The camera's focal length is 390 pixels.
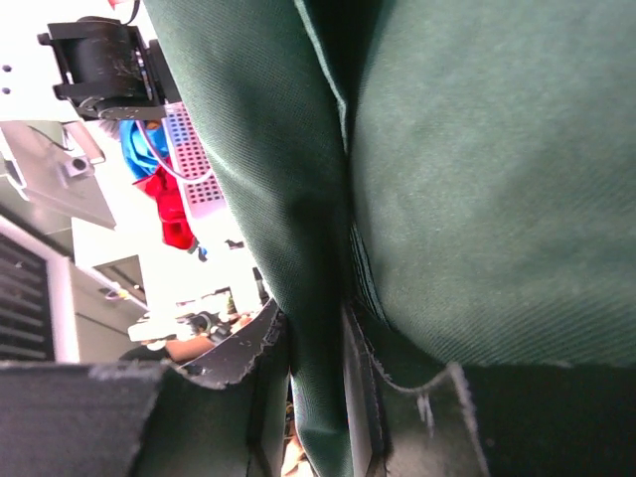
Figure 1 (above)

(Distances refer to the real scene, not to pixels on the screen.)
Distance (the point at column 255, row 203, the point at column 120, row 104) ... 33 cm
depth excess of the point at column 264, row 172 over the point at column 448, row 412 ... 6 cm
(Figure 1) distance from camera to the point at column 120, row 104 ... 37 cm
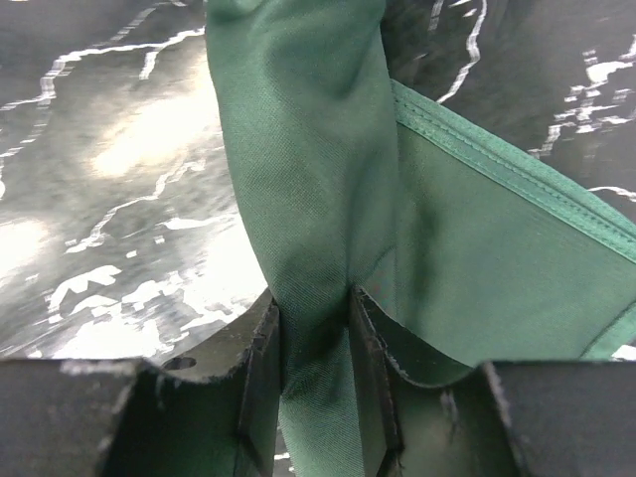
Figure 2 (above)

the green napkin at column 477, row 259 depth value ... 15 cm
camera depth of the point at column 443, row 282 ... 16 cm
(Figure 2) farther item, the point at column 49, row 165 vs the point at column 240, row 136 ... The point at column 49, row 165
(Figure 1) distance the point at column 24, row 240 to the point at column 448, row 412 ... 573 cm
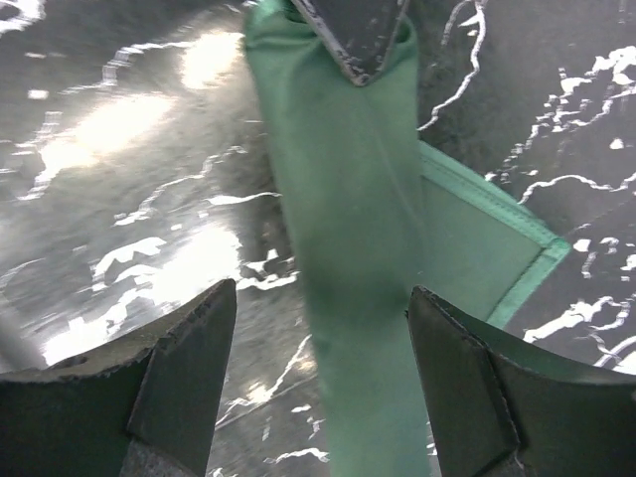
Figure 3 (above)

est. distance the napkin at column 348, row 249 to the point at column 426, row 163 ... 5 cm
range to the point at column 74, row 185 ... 17 cm
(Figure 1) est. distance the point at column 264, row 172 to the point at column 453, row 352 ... 6 cm
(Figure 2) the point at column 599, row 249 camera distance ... 15 cm
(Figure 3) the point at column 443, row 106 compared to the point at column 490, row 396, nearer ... The point at column 490, row 396
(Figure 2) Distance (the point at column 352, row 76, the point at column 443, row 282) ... 9 cm
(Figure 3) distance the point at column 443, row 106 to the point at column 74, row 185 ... 17 cm
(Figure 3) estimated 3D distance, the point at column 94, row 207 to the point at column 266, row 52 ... 10 cm
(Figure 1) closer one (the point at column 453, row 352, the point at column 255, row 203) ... The point at column 453, row 352
